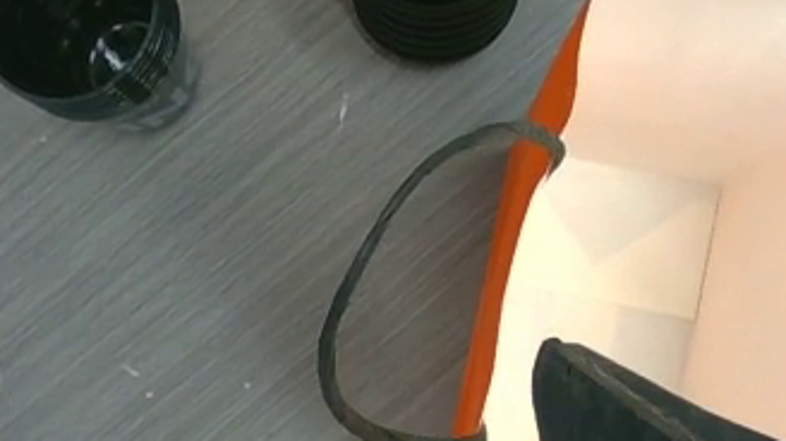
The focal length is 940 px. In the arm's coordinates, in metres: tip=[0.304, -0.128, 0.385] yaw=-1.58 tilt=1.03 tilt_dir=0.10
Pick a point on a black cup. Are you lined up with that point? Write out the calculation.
Black cup: at (75, 10)
Going straight down, the gripper lands at: (386, 364)
Gap right in the picture ~ -0.154 m
Gap up in the picture ~ 0.183 m
Picture right, in the arm's axes = (cos(yaw), sin(yaw)) = (cos(-1.58), sin(-1.58)) = (-0.009, -1.000)
Picture up, in the arm's axes = (-sin(yaw), cos(yaw)) = (1.000, -0.009)
Move = gap right * picture right + gap up * picture up = -0.154 * (-0.009, -1.000) + 0.183 * (1.000, -0.009) = (0.184, 0.152) m
Target = tip + move = (0.304, -0.128) + (0.184, 0.152) = (0.488, 0.024) m
Length of the move = sqrt(0.184**2 + 0.152**2) = 0.239 m
Lined up (within 0.02 m)? 0.239 >= 0.02, so no
